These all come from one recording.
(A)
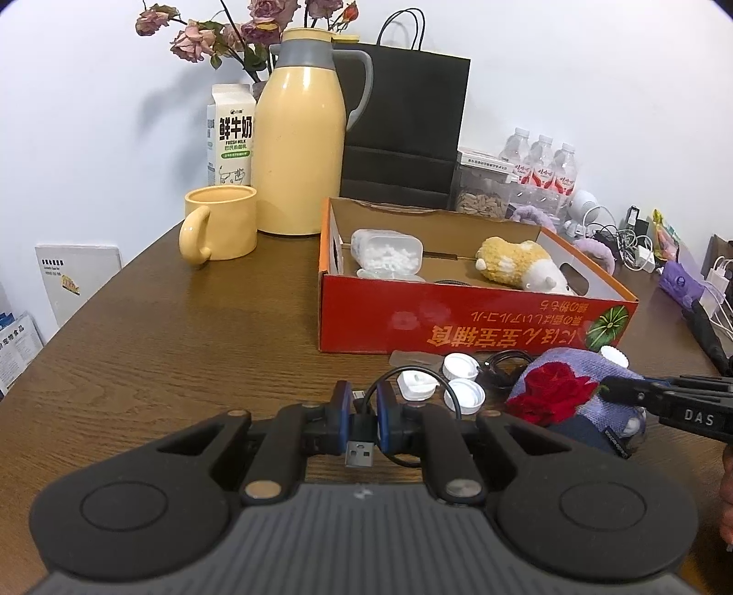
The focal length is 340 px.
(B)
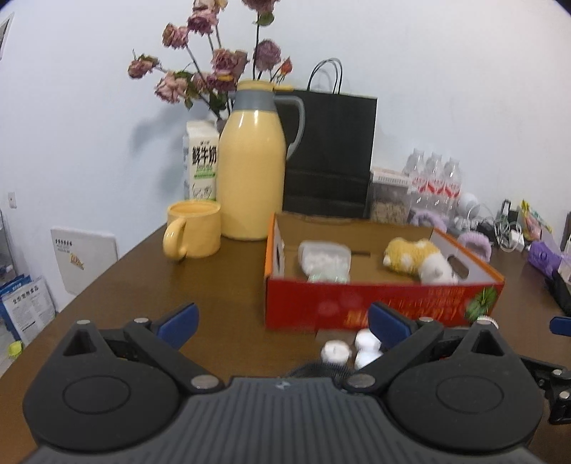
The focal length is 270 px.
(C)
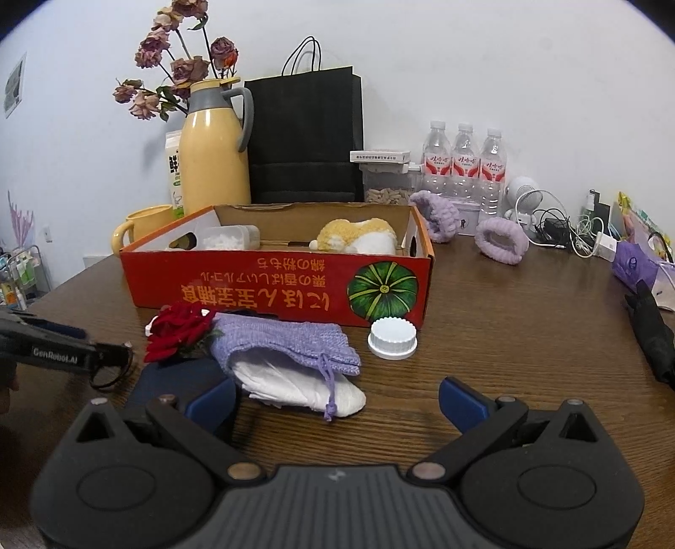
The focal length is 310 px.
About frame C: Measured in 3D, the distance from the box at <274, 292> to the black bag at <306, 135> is 441mm.
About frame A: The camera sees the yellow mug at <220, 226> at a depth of 372mm.
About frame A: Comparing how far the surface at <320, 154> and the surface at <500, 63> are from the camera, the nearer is the surface at <320, 154>.
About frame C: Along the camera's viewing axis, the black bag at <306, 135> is 567mm out.
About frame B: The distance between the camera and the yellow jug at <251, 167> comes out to 474mm.
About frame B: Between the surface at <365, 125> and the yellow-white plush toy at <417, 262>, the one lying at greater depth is the surface at <365, 125>.
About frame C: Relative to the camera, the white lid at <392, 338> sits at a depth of 240mm.
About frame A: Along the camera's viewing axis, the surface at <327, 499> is 56mm out.
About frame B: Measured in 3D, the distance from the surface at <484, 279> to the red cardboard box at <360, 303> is 224mm.
